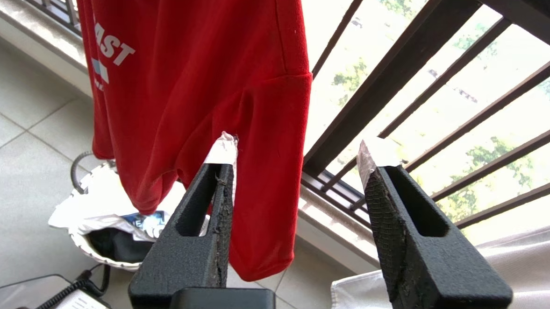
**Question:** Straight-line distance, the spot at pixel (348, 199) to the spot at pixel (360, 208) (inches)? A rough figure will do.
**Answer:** Best guess: 2 in.

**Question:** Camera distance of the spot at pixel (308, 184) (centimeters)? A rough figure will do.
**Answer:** I'd say 111 cm.

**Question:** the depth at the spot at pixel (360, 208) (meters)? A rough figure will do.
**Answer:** 1.10 m, roughly.

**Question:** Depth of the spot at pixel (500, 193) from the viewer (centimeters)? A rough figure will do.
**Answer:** About 78 cm from the camera.

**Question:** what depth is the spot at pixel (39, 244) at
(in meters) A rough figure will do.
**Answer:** The spot at pixel (39, 244) sits about 1.01 m away.

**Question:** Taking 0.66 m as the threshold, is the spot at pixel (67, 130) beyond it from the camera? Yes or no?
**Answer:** yes

